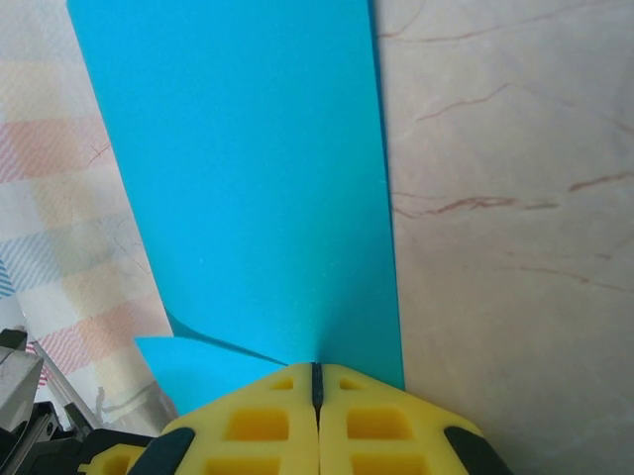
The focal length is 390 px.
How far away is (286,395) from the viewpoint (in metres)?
0.073

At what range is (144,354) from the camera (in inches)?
7.32

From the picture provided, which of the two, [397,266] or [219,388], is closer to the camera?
[397,266]

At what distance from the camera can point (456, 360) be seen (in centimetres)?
6.6

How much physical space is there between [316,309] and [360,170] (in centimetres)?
3.4

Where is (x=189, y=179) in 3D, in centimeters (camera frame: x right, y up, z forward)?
(-3.3, 1.6, 10.5)

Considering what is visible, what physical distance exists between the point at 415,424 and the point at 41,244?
33.3 centimetres

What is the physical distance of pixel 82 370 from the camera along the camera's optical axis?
35.5 cm

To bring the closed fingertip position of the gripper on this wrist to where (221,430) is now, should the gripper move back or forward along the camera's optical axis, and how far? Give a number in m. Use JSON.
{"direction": "back", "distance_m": 0.030}

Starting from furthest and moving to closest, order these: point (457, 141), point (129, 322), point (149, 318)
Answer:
1. point (129, 322)
2. point (149, 318)
3. point (457, 141)

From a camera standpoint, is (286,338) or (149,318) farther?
(149,318)

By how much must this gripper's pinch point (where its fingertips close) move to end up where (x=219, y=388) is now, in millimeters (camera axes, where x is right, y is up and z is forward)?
(-34, -18, 45)

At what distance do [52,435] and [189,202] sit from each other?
0.551 ft

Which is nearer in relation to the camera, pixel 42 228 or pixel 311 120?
pixel 311 120

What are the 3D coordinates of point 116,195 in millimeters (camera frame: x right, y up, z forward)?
(-78, 17, 154)

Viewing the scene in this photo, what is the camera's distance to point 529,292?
0.054 m

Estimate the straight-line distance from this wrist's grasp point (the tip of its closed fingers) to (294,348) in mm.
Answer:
11

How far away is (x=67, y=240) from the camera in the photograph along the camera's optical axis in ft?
0.770

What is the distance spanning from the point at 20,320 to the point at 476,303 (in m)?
0.726

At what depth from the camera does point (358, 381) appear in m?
0.079

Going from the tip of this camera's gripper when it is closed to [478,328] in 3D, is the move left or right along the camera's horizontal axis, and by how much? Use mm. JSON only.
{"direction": "right", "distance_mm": 25}

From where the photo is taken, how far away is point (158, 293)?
15.5 centimetres

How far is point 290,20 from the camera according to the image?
65mm

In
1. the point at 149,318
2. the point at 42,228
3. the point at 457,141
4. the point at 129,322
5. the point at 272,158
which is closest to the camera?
the point at 457,141

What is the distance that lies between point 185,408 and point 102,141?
4.56 inches

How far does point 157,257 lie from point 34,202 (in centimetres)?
19.6

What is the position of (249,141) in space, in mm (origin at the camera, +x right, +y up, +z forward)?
(-13, 21, 83)
